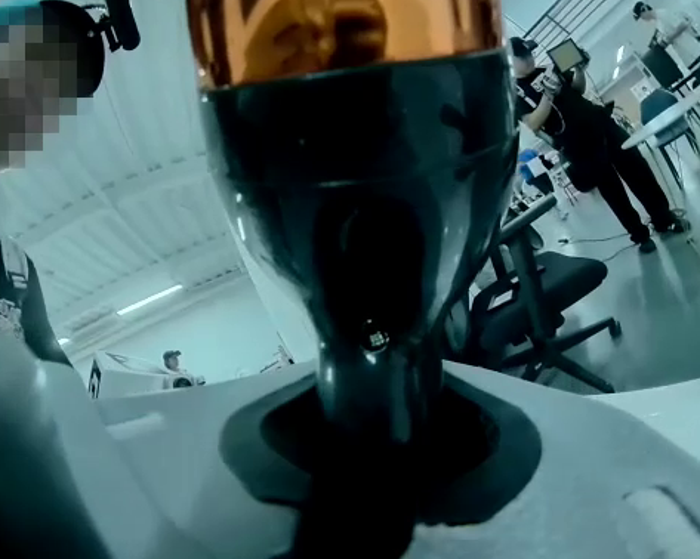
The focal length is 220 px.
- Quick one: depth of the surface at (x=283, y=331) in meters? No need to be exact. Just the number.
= 1.3
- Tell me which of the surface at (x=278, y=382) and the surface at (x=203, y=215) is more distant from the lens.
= surface at (x=203, y=215)
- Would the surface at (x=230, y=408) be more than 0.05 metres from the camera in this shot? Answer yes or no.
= Yes.
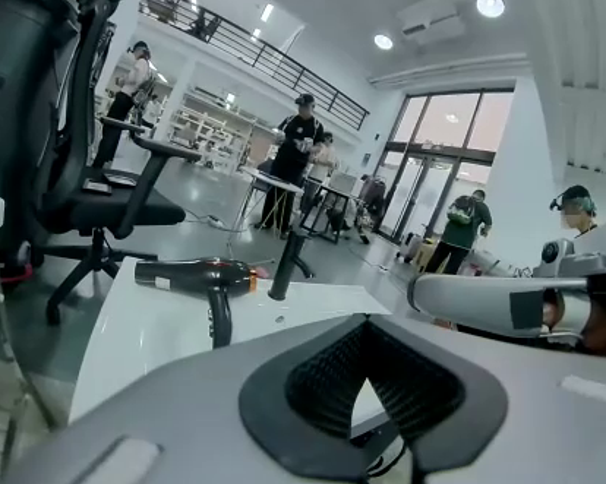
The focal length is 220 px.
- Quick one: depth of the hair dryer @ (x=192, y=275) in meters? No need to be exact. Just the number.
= 0.4
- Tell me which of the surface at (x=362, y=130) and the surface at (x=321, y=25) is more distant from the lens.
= surface at (x=362, y=130)
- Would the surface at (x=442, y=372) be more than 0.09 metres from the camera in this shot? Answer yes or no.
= No.
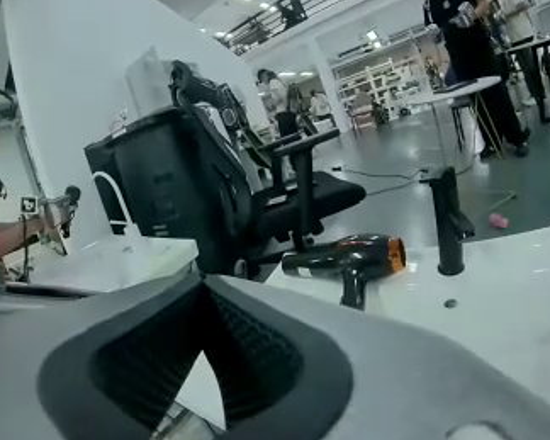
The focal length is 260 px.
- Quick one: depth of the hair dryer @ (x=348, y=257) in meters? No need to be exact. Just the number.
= 0.5
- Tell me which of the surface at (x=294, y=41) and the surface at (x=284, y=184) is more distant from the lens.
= surface at (x=294, y=41)
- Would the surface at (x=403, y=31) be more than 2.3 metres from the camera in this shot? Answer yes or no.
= Yes.
